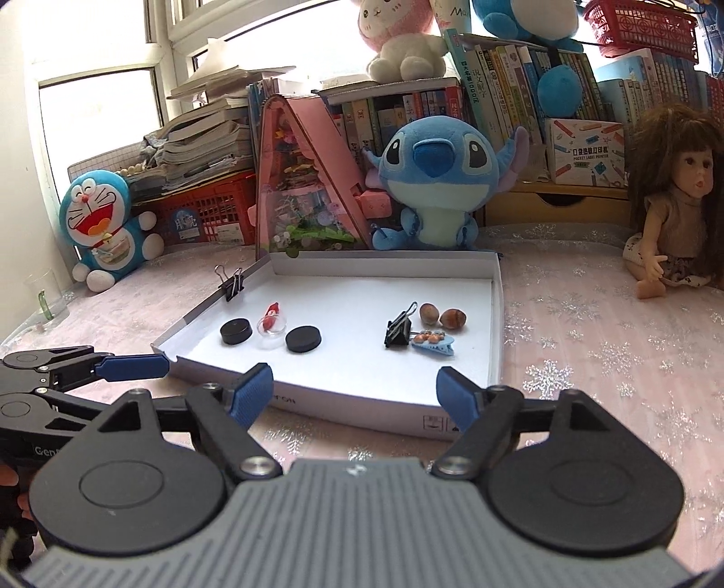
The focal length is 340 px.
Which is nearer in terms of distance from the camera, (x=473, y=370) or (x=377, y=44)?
(x=473, y=370)

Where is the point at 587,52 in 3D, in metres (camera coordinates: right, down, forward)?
(0.393, -0.406, 0.368)

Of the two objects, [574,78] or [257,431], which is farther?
[574,78]

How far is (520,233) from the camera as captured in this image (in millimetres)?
422

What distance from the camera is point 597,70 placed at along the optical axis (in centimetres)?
36.1

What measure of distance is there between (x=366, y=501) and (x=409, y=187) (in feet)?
1.186

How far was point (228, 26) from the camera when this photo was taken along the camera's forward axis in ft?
1.978

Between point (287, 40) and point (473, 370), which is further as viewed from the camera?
point (287, 40)

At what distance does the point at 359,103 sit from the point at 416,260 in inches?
10.90

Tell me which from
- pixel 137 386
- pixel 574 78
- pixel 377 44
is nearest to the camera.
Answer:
pixel 137 386

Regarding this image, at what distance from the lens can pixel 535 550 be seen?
33 mm

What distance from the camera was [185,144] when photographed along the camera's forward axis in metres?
0.526

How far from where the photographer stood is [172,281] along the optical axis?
0.504 metres

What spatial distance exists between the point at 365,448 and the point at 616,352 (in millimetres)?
222

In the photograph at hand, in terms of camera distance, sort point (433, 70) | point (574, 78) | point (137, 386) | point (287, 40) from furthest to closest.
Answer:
point (287, 40), point (433, 70), point (574, 78), point (137, 386)

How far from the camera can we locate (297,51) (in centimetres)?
61.2

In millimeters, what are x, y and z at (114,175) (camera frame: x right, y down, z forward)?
(-493, -229, 523)

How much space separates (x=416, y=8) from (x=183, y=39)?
664mm

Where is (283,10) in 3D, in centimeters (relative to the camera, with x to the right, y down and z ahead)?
(-17.0, -62.9, 55.3)

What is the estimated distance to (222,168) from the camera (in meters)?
0.508

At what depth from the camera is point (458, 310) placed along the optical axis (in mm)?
290

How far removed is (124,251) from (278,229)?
376 mm

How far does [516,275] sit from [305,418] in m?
0.279
